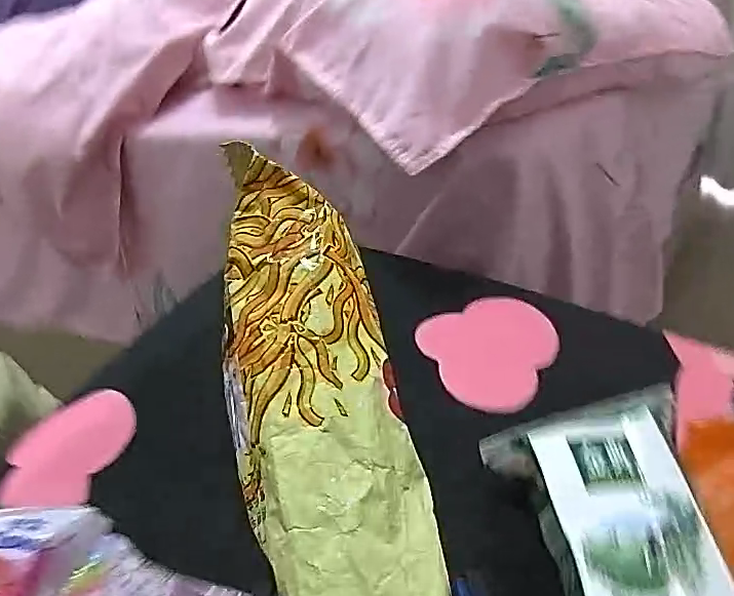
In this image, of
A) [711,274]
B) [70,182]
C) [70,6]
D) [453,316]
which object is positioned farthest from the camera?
[70,6]

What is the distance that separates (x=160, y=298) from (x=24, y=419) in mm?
314

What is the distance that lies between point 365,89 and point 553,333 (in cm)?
18.6

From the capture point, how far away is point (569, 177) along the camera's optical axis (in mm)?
439

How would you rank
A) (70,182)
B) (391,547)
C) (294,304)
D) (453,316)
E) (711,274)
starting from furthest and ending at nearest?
(711,274) → (70,182) → (453,316) → (294,304) → (391,547)

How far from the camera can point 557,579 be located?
0.211 metres

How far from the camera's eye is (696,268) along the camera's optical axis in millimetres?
1435

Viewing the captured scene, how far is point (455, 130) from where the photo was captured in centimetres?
35.8

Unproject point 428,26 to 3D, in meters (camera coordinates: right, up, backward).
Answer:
(0.037, 0.170, -0.367)

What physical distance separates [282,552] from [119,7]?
2.145ft

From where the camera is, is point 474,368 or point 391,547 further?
point 474,368

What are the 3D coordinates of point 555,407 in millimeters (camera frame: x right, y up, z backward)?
(90, -50, -289)

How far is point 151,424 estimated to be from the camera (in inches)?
11.04

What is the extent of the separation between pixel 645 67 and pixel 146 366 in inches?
17.97

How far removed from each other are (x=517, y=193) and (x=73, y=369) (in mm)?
747

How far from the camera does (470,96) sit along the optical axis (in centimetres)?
36.3

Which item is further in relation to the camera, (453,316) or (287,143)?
(287,143)

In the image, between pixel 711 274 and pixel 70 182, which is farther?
pixel 711 274

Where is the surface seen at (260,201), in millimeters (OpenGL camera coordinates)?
(-23, 22, -140)

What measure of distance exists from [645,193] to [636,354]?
35.6cm

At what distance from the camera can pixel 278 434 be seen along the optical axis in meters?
0.116

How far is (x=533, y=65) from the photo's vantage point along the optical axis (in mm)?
390

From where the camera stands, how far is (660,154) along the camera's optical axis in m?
0.657
